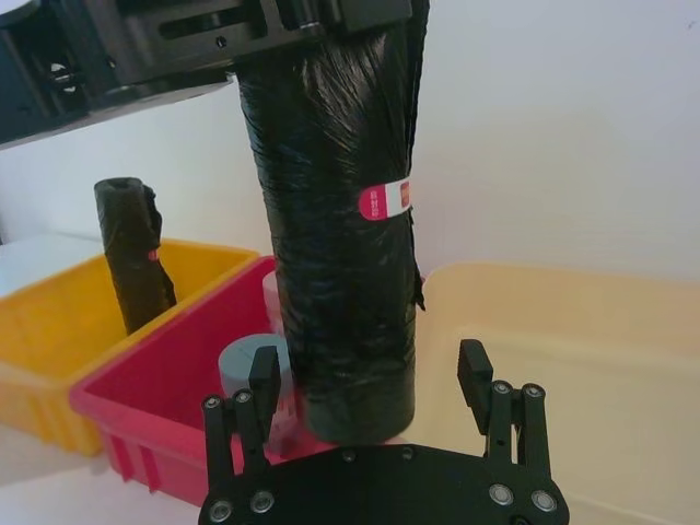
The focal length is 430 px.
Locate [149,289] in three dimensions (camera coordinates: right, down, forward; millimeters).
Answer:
(-201, 26, 424)

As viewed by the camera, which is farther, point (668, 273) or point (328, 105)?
point (668, 273)

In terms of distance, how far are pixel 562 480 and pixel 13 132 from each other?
0.346 m

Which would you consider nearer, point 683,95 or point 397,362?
point 397,362

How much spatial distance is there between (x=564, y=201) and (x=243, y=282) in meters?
0.325

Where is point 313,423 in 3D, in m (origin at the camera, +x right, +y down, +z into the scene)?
(-0.014, 0.060, 0.159)

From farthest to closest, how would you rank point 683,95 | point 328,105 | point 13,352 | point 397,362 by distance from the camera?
point 13,352 → point 683,95 → point 397,362 → point 328,105

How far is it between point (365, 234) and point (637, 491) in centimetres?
28.2

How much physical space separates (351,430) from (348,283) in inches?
2.25

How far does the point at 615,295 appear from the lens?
1.267ft

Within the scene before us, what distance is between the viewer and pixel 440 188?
1.521 feet

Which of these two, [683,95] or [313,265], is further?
[683,95]

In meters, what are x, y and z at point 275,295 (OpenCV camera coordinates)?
(-0.065, 0.028, 0.365)

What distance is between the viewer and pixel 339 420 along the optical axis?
0.160 meters

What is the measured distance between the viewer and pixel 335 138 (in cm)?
13.2

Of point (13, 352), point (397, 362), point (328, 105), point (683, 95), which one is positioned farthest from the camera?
point (13, 352)

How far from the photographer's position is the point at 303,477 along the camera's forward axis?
9.5 centimetres

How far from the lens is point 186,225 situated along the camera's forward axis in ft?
2.059

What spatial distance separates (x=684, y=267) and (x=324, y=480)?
0.448 meters

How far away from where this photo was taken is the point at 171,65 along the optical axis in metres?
0.108

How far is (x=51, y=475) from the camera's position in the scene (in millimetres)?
296

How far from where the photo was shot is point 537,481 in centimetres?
9.0

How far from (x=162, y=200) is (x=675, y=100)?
613 mm
